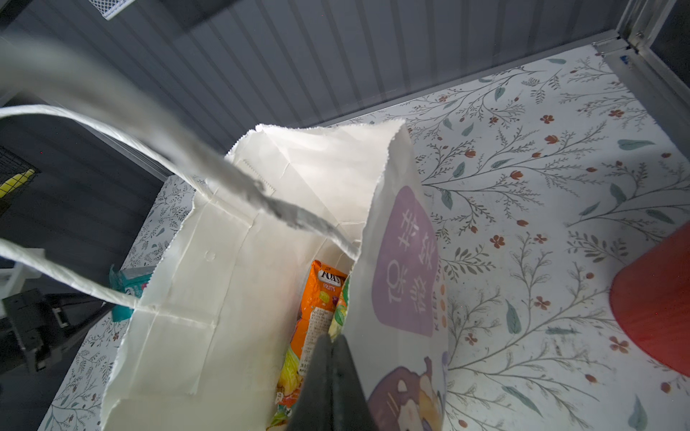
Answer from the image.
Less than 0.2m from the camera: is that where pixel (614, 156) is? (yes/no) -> no
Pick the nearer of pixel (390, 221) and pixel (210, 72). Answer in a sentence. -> The nearer one is pixel (390, 221).
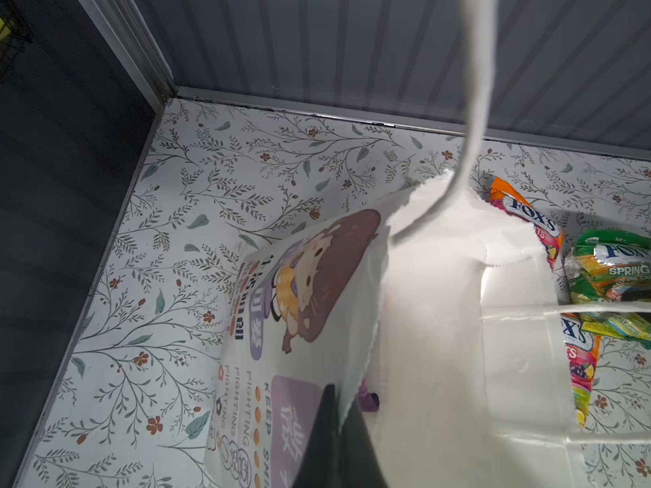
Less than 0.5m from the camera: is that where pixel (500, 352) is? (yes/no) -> yes
